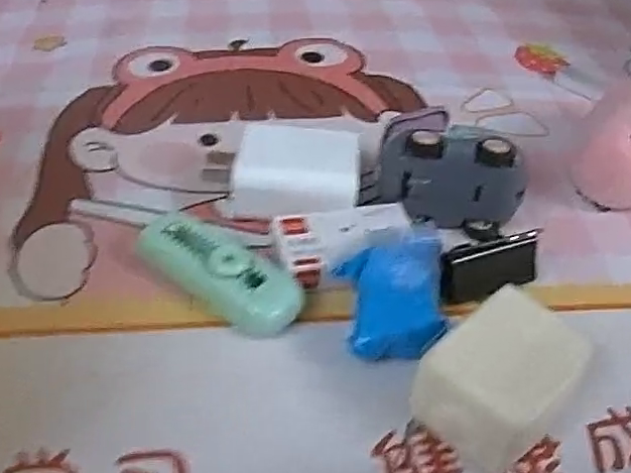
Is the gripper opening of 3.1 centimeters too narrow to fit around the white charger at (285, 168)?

Yes.

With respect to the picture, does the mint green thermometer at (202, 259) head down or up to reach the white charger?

Up.

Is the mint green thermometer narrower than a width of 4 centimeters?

Yes.

